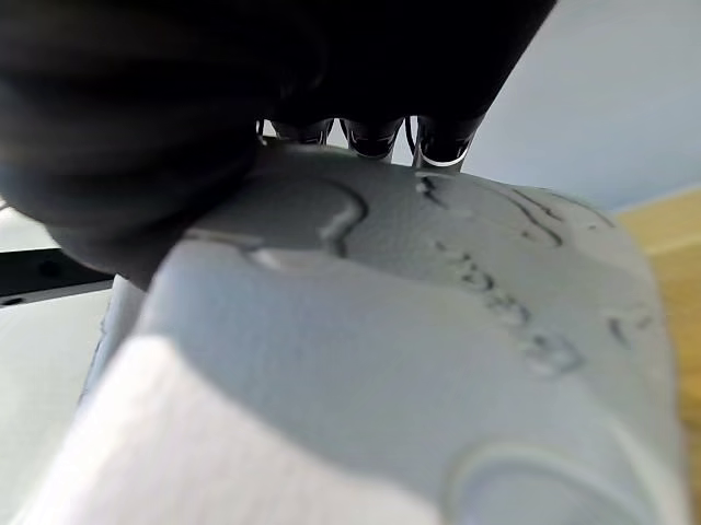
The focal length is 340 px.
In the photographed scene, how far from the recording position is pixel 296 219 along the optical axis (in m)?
0.07

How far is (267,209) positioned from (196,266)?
1.8 centimetres

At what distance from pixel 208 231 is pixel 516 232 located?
2.72 inches

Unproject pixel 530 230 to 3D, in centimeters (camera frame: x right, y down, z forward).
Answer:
(4.8, -1.2, 8.5)

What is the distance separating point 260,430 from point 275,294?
0.070 ft

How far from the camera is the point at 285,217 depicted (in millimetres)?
69

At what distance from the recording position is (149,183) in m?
0.06

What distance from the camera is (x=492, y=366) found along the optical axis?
0.195ft

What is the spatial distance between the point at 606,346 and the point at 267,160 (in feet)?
0.27

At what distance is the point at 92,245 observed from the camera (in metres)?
0.07

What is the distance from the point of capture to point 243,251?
64 mm

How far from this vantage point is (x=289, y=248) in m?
0.06

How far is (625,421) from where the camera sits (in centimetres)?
6.0

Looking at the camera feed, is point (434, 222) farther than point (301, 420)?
Yes

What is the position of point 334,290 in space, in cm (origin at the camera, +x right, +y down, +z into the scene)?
(0.0, 0.2, 6.1)

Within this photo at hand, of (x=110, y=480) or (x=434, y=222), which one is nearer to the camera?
(x=110, y=480)

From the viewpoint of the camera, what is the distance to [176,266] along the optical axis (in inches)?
2.49

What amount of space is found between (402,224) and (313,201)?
1.9cm

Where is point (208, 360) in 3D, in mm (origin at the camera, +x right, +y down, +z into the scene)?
(-20, 13, 54)

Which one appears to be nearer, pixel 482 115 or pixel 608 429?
pixel 608 429

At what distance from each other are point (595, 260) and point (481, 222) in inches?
1.37
